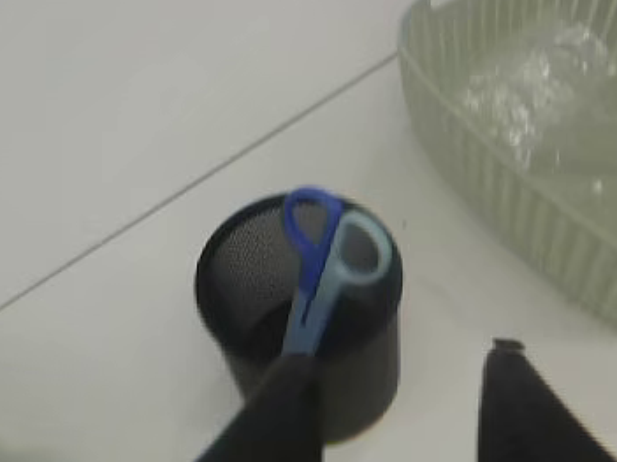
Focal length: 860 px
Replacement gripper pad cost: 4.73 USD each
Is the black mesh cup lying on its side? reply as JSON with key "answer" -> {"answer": "no"}
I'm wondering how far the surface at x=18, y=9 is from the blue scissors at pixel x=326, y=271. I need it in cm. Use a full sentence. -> A straight line from the blue scissors at pixel x=326, y=271 to the surface at x=18, y=9 would be 33.8cm long.
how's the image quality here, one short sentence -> The image is soft and a bit blurry, with low detail.
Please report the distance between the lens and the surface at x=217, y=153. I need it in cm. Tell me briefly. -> The surface at x=217, y=153 appears at a camera distance of 50.3cm.
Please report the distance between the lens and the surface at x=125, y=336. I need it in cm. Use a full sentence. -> In camera coordinates, the surface at x=125, y=336 has a depth of 44.9cm.
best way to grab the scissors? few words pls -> Pinch the handles, lift straight up
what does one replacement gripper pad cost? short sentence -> One replacement gripper pad costs 4.73 USD.
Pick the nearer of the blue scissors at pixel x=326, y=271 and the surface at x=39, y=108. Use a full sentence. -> Of the blue scissors at pixel x=326, y=271 and the surface at x=39, y=108, the shallower in depth is the blue scissors at pixel x=326, y=271.
